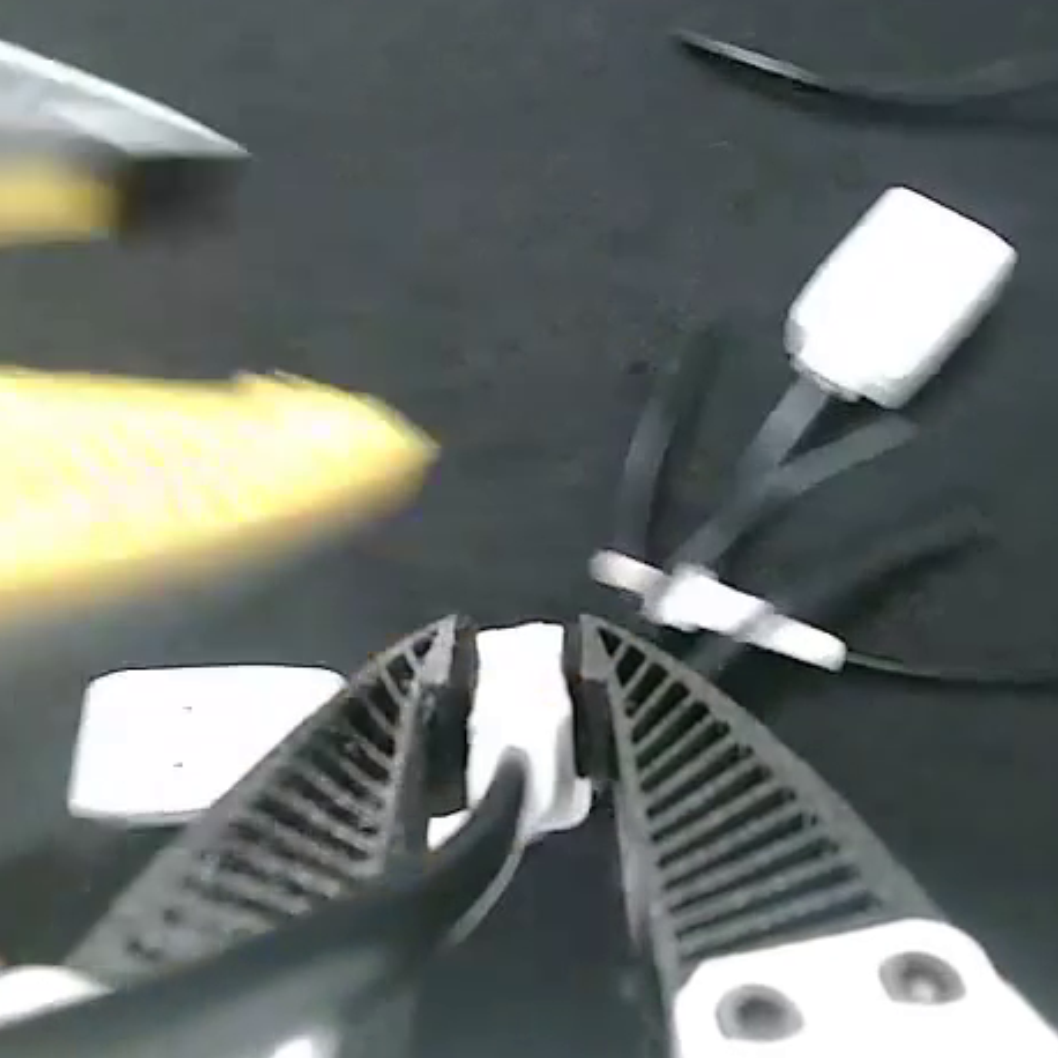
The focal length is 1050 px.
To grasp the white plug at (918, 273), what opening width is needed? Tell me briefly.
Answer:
About 3.9cm across.
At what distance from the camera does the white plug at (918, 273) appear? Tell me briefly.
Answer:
25.6cm.
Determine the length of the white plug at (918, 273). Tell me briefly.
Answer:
close to 5.5cm
